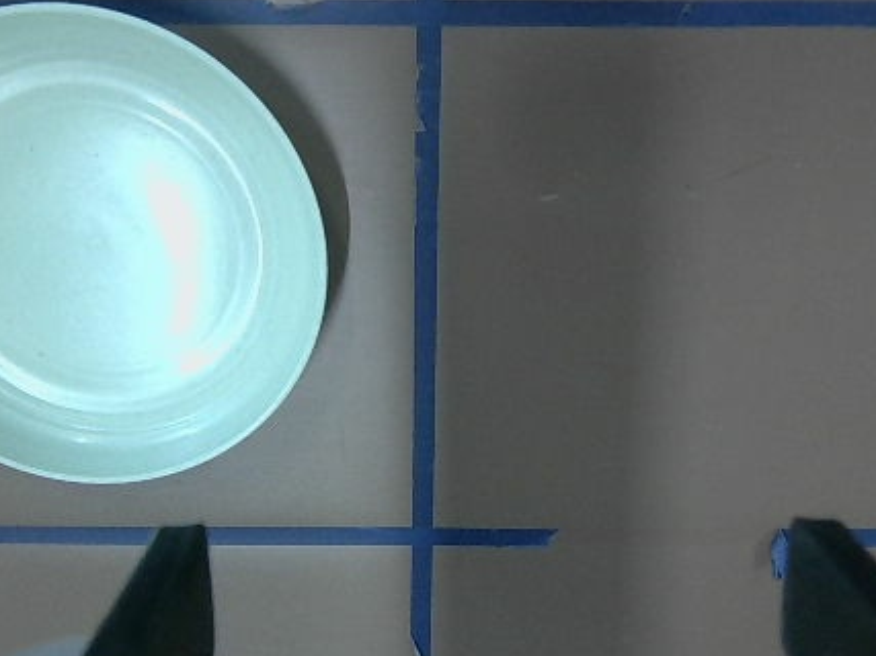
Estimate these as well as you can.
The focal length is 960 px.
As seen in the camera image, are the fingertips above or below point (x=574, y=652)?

above

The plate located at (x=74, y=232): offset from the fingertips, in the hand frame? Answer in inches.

6.4 left, then 0.9 up, then 9.6 forward

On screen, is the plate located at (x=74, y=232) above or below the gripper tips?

above

